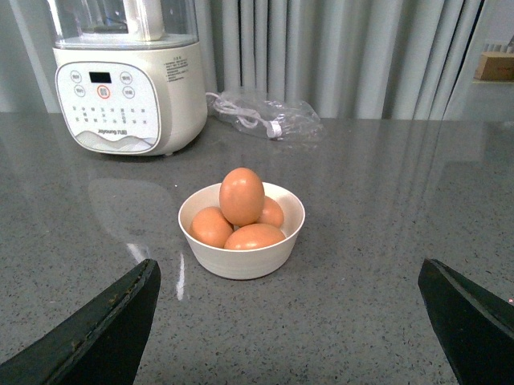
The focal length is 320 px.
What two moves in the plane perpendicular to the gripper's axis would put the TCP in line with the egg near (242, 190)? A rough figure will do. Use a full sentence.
Aligning the claw with the egg near (242, 190) in the gripper frame takes 0.02 m left and 0.07 m down.
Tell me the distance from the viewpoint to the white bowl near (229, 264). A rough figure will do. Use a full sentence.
The white bowl near (229, 264) lies at roughly 0.27 m from the camera.
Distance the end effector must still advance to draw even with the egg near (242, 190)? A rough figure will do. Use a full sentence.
Counting only the direction the gripper points, the egg near (242, 190) is ahead of the jaw tips by 0.17 m.
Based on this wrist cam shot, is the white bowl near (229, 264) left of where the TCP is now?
yes
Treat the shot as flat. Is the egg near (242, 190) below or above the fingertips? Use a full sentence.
In the shot, the egg near (242, 190) is above the fingertips.
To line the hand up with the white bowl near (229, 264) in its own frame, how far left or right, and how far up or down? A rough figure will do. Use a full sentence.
To line the gripper up with the white bowl near (229, 264) in its own frame, it should move 0.03 m left and 0.12 m down.
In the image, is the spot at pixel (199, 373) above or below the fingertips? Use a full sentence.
In the image, the spot at pixel (199, 373) is below the fingertips.
